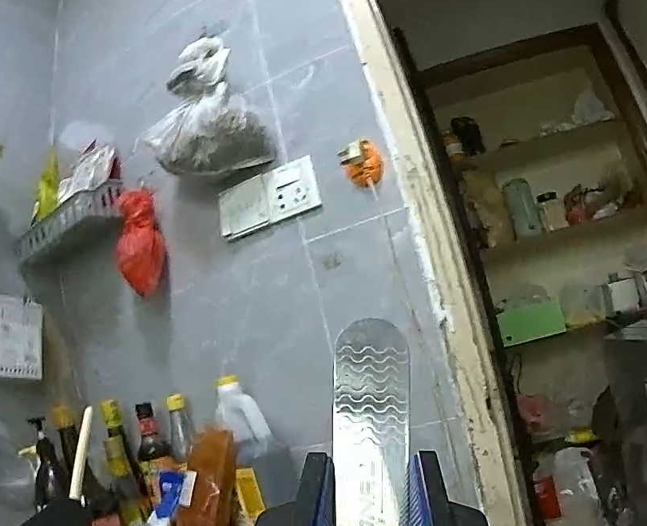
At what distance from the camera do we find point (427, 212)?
2.273 ft

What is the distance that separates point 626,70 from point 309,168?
5.400 ft

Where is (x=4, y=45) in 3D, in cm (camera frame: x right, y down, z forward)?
(-80.1, -58.1, 95.6)

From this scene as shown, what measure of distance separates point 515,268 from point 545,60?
936 mm

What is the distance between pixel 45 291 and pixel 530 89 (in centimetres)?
199.4

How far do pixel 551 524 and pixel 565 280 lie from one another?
3.202ft

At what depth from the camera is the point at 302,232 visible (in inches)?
29.33

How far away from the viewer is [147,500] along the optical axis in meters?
0.719

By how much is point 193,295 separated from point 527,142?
5.176 feet

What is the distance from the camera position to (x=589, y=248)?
1789 mm

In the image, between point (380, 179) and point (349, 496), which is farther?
point (380, 179)

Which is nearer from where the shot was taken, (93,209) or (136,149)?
(93,209)

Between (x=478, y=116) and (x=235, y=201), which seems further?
(x=478, y=116)

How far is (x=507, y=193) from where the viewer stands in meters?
1.894

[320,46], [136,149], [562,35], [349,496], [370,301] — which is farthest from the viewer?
[562,35]

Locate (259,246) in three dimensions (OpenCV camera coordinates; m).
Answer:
(-0.101, -0.027, 0.771)

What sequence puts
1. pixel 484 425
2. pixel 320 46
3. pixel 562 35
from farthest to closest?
pixel 562 35, pixel 320 46, pixel 484 425

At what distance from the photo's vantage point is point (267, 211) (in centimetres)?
76.4

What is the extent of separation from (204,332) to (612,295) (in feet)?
4.912

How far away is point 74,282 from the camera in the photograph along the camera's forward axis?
0.948 meters

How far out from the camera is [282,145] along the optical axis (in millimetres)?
777

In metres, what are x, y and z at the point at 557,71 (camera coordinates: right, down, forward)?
(1.010, -0.896, 1.903)

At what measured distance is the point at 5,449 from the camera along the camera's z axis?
701mm
